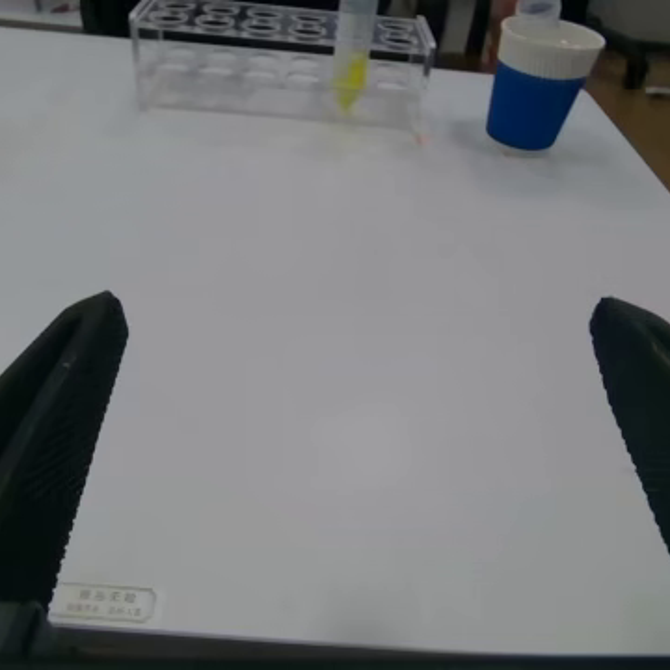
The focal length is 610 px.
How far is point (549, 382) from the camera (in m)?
0.310
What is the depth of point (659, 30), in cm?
319.2
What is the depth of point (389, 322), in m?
0.334
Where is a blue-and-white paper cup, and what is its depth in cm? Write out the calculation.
Position in the image: (548, 49)
Opposite edges: (496, 77), (578, 91)
Span in pixels = √((578 − 496)² + (91 − 77)²) = 83 px
Physical span ≈ 6.3 cm
Depth = focal length × physical span ÷ span in pixels = 610 × 6.3 ÷ 83 = 46.3 cm
